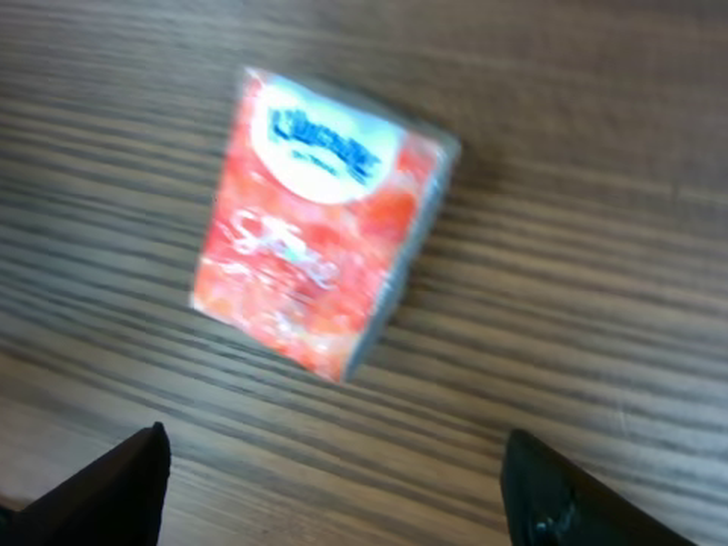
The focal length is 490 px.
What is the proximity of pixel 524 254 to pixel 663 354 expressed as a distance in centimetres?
4.7

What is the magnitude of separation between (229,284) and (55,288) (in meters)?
0.105

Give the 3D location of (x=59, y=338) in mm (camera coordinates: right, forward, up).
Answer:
(-131, 204, -29)

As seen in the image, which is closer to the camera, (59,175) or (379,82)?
(379,82)

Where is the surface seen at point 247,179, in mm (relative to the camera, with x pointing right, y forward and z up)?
(-30, 127, 24)

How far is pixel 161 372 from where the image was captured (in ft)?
0.636

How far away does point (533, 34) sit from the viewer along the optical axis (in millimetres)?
121

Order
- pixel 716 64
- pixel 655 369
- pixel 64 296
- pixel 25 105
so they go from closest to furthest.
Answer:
pixel 716 64
pixel 655 369
pixel 25 105
pixel 64 296

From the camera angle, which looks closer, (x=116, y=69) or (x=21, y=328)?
(x=116, y=69)

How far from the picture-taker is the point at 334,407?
6.97 inches

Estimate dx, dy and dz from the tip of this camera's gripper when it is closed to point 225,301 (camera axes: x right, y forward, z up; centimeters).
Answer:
(-3.4, 4.6, 2.7)

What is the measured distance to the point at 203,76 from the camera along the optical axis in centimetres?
14.6

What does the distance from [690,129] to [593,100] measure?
23 millimetres

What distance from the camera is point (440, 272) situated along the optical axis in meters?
0.149

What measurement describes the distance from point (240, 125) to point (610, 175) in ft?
0.311

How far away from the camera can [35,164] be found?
0.572 ft

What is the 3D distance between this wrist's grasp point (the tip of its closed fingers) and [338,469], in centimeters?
10.1

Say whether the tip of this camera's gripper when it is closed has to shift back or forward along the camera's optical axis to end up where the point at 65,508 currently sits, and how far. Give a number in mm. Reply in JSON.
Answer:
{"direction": "back", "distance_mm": 34}

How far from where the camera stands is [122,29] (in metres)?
0.147

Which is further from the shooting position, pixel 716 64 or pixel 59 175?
pixel 59 175

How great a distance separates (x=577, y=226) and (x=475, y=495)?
0.100 meters

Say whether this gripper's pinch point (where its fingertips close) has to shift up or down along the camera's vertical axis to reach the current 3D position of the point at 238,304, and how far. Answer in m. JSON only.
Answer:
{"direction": "up", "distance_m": 0.026}

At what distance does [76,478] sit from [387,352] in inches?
4.20

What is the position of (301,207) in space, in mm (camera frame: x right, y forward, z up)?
(-16, 125, 17)

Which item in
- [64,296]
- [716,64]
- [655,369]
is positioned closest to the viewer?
[716,64]

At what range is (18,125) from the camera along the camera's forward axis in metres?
0.170

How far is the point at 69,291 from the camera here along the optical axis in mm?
192
